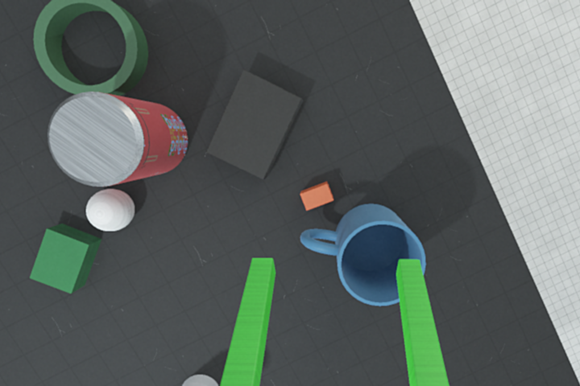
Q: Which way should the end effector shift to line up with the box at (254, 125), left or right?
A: left
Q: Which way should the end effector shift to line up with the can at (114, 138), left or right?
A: left
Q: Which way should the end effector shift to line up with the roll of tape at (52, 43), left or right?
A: left
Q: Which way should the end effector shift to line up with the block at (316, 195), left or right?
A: left
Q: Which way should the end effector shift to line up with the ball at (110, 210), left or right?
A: left
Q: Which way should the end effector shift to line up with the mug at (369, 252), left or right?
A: right
